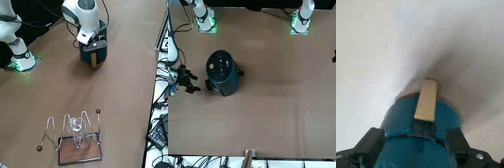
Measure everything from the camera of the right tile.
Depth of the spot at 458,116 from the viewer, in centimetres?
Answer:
39.6 centimetres
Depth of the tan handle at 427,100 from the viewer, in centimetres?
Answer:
28.3 centimetres
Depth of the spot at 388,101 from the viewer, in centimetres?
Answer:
41.5 centimetres
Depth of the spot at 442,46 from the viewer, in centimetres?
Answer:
31.4 centimetres
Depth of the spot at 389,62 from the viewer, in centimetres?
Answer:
35.1 centimetres
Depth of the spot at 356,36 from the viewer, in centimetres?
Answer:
32.8 centimetres
